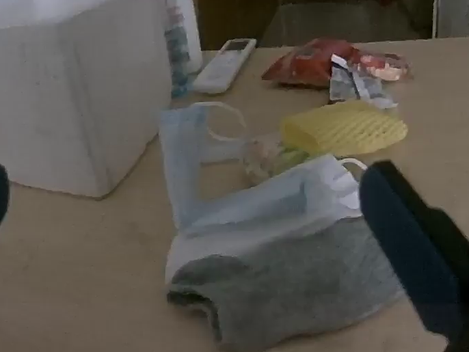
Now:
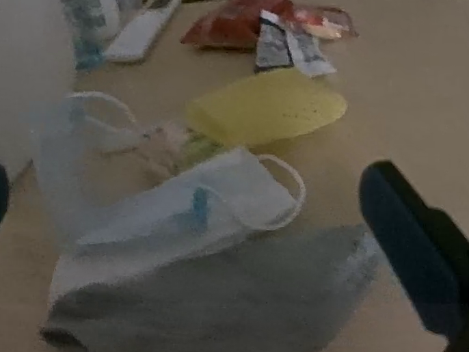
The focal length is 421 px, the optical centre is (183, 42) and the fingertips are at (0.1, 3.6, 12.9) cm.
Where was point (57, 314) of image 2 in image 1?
[179, 279]
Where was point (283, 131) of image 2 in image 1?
[358, 147]
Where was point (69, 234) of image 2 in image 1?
[185, 218]
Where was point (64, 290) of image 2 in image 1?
[184, 260]
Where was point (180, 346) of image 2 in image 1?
[287, 300]
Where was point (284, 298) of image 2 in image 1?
[368, 265]
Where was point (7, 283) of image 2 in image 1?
[121, 258]
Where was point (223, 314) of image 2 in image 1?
[321, 275]
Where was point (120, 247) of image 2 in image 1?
[234, 226]
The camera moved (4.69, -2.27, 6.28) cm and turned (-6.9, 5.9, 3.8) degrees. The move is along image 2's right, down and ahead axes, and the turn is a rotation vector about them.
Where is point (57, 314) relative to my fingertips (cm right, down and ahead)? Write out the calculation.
In image 1: (179, 279)
Lens distortion: too large to triangulate
Depth by eye ≈ 17.2 cm
Right of the camera ≈ -6.4 cm
Down from the camera ≈ 13.8 cm
Offset = (right, down, depth) - fingertips = (-6.4, 13.8, 17.2) - (0.1, 3.6, 12.9) = (-6.5, 10.2, 4.3) cm
Between the fingers? no
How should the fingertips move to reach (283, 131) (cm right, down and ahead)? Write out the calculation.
In image 1: (358, 147)
Lens distortion: too large to triangulate
Depth by eye ≈ 26.9 cm
Right of the camera ≈ 6.6 cm
Down from the camera ≈ 5.9 cm
Offset = (right, down, depth) - fingertips = (6.6, 5.9, 26.9) - (0.1, 3.6, 12.9) = (6.5, 2.3, 14.0) cm
Between the fingers? no
